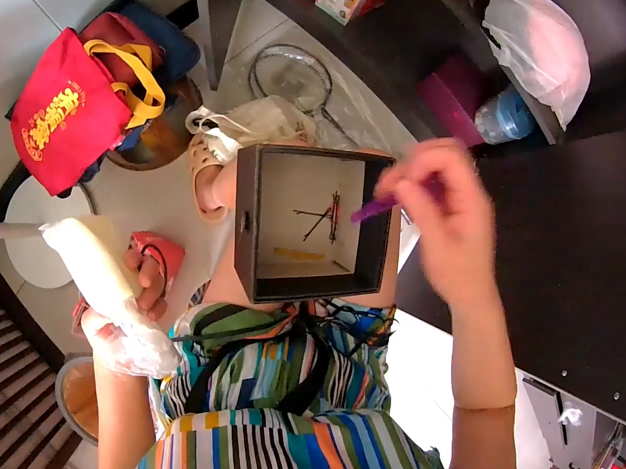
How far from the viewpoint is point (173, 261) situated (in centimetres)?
68.4

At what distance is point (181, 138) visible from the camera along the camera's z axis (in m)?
0.70

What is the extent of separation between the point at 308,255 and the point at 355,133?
57.8cm

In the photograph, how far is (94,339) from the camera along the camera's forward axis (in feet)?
0.69

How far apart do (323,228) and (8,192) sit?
37.22 inches

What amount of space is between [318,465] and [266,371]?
14.0 cm

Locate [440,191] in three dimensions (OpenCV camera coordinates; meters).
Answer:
(0.083, -0.028, 0.186)

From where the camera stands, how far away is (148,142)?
59.6 centimetres

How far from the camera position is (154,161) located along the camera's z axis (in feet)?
2.26

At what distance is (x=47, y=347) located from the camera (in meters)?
0.60

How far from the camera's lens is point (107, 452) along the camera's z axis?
0.22 metres

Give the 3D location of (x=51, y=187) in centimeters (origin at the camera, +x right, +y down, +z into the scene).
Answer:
(-47.5, -9.5, 41.8)

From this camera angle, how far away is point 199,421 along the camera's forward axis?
0.729ft

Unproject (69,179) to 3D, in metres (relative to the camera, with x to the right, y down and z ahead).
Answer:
(-0.423, -0.105, 0.417)

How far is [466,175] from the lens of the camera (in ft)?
0.58
